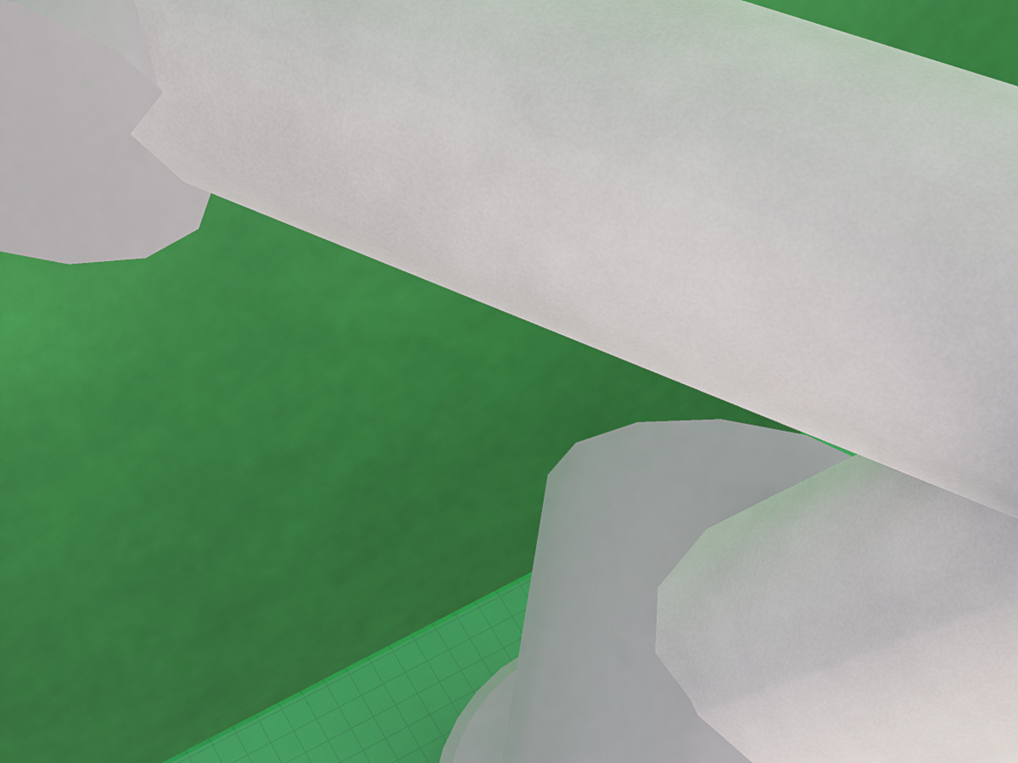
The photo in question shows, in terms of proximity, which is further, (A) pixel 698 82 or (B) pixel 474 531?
(B) pixel 474 531

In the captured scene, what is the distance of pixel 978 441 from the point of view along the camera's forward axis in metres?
0.294

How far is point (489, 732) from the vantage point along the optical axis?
1.783ft

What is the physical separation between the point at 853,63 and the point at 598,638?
15.5 cm

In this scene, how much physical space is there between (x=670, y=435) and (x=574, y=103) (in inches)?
5.20

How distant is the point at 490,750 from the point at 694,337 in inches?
10.19

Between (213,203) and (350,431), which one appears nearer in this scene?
(213,203)

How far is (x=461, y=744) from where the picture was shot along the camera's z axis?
0.541m

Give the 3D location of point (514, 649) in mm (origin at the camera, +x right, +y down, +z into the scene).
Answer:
(2, 89, 594)

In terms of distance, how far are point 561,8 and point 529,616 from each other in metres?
0.171

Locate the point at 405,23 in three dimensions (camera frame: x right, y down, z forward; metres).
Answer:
(-0.019, -0.065, 0.326)

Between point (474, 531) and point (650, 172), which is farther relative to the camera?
point (474, 531)

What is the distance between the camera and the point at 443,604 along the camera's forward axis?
4.075 feet

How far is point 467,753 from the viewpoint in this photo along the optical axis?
0.540m

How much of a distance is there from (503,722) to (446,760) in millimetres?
21

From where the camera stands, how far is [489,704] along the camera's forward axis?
0.548 m

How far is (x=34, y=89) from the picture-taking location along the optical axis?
356mm

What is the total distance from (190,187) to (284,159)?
0.042 metres

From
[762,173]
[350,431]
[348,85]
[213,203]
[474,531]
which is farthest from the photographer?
[474,531]

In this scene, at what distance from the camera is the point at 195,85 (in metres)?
0.345

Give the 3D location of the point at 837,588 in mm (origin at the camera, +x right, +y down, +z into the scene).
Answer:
(64, 40, 350)

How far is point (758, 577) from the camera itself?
14.68 inches

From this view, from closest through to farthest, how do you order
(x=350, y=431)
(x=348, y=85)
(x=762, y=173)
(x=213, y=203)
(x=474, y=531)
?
1. (x=762, y=173)
2. (x=348, y=85)
3. (x=213, y=203)
4. (x=350, y=431)
5. (x=474, y=531)
